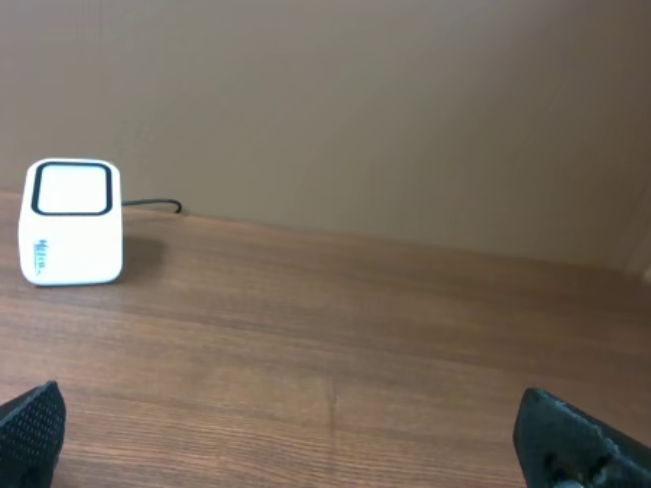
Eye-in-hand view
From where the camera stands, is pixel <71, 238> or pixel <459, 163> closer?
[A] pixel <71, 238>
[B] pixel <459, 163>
[A] pixel <71, 238>
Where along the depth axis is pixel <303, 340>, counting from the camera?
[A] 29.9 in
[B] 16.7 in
[B] 16.7 in
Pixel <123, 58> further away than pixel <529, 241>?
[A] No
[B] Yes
[A] No
